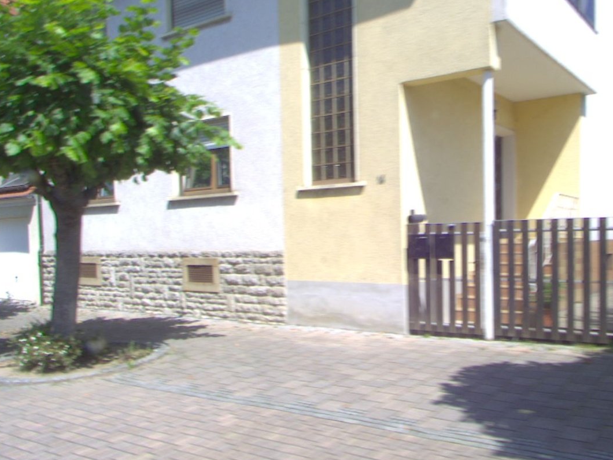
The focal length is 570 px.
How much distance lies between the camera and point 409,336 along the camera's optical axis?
8.05m

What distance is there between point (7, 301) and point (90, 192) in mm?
9271

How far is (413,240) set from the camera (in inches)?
319

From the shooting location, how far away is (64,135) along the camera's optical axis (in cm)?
653

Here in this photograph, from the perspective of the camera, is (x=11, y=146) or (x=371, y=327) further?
(x=371, y=327)

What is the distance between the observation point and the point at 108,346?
8.58m

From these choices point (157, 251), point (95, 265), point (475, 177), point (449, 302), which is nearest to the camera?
point (449, 302)

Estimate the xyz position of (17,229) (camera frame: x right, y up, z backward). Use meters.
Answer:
(-7.58, -0.02, -16.28)

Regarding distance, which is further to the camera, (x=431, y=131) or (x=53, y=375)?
(x=431, y=131)

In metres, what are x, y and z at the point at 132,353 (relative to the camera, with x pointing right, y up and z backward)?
(-2.30, -1.60, -7.94)

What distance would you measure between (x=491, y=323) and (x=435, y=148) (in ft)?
9.60

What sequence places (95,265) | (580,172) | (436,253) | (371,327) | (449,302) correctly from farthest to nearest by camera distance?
(95,265) > (580,172) > (449,302) > (371,327) > (436,253)

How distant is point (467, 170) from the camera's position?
9859 millimetres

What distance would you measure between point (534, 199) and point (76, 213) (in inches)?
335

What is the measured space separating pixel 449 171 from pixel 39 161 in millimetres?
5945

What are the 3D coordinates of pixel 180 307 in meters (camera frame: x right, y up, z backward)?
(-2.42, -1.47, -11.50)

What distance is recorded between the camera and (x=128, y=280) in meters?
12.6

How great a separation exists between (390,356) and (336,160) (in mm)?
3498

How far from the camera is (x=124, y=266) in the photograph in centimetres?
1269

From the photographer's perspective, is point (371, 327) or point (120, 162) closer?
point (120, 162)

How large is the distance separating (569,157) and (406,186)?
4721 mm

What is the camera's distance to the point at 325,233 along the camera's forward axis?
918cm

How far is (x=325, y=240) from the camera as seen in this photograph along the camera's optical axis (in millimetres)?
9175
